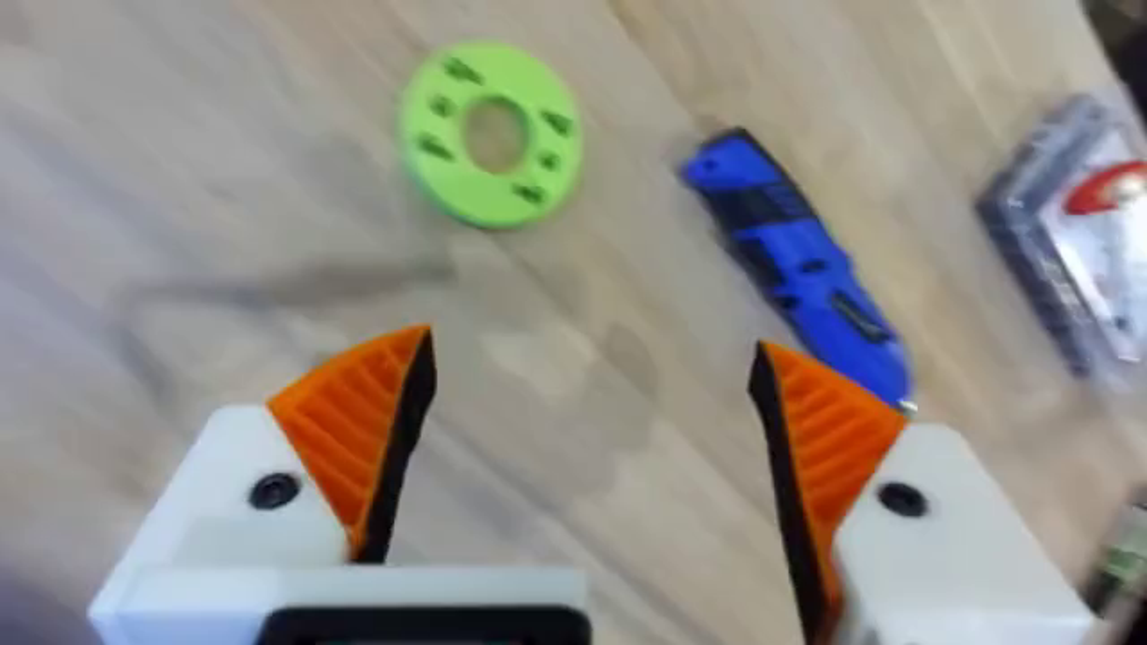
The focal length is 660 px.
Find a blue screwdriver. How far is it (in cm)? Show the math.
Position in the image: (800, 294)
Opposite edges: (768, 301), (841, 247)
Span in pixels = √((841 − 768)² + (301 − 247)²) = 91 px
Actual span ≈ 5.2 cm
Distance from the camera = focal length × actual span / span in pixels = 660 × 5.2 / 91 = 37.7 cm
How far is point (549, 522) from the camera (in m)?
0.373
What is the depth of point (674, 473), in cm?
39.8
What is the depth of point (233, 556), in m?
0.109
